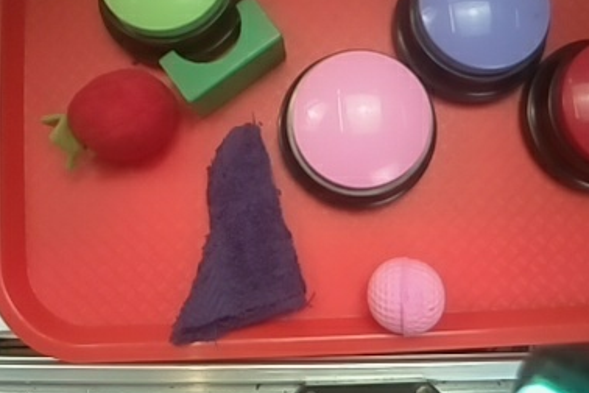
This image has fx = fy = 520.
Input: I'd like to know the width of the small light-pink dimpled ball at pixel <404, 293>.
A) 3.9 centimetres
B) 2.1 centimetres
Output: A)
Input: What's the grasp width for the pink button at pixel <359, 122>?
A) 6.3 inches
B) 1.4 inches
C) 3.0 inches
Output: C)
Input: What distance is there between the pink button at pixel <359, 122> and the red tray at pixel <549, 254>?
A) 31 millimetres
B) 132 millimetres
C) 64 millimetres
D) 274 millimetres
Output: B)
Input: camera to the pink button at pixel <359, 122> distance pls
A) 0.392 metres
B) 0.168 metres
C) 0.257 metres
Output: C)
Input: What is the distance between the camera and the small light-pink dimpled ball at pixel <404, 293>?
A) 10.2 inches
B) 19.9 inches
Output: A)
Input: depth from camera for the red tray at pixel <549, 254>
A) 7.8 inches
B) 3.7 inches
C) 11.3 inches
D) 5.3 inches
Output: C)
